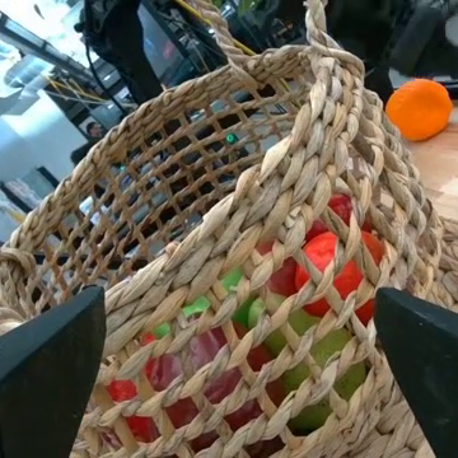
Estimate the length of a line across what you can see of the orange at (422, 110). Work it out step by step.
Actual span ≈ 7.5 cm
Opposite edges: (402, 85), (439, 132)
Apparent span = √((439 - 402)² + (132 - 85)²) = 60 px
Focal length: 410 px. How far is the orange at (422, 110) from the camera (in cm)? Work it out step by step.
Distance = focal length · actual span / apparent span = 410 · 7.5 / 60 = 51.2 cm
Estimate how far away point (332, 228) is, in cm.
17.9
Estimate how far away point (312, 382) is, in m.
0.184
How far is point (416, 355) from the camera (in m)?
0.088
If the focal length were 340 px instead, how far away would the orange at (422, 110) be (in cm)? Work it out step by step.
Distance = focal length · actual span / apparent span = 340 · 7.5 / 60 = 42.5 cm
